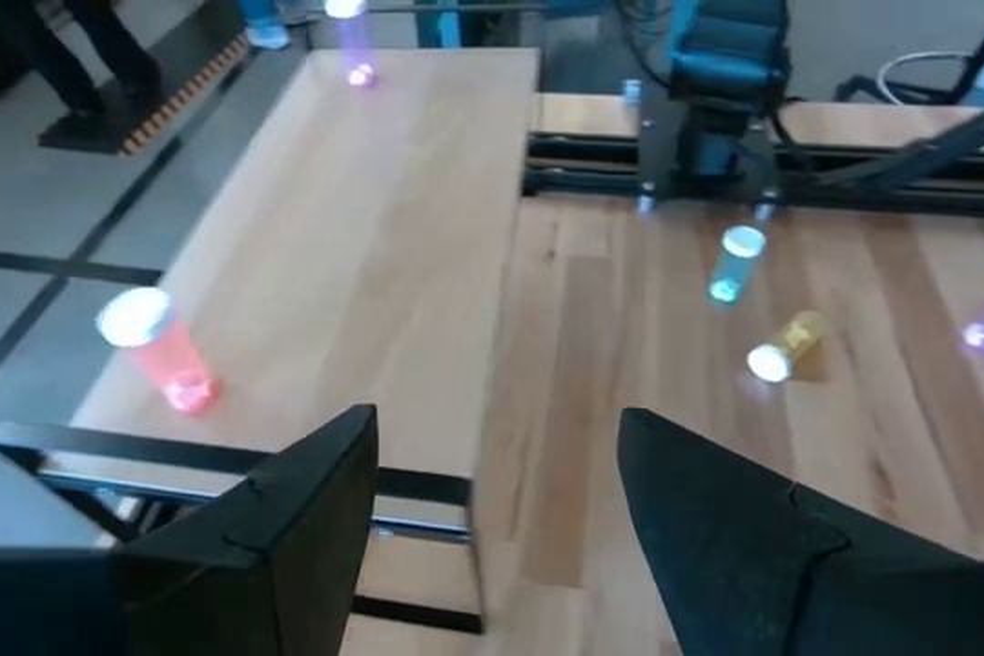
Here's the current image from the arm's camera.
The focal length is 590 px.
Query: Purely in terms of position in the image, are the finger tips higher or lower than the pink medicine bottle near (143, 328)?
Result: Lower.
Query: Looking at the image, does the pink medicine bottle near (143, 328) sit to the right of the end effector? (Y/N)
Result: N.
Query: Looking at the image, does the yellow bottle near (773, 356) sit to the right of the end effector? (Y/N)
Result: Y.
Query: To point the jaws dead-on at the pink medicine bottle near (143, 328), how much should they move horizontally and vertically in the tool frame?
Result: Left by 13.7 centimetres, down by 2.4 centimetres.
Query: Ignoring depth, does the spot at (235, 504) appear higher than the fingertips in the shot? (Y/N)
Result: N.
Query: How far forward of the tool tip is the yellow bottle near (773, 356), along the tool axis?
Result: 29.7 centimetres.
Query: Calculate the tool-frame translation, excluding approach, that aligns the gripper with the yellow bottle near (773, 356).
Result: Right by 21.8 centimetres, down by 10.5 centimetres.
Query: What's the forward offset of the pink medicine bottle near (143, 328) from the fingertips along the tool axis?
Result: 12.6 centimetres.
